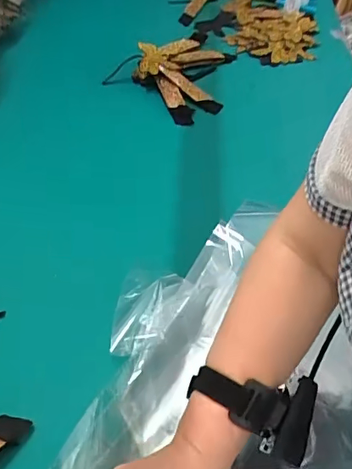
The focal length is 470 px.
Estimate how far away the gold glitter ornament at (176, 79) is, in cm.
85.0
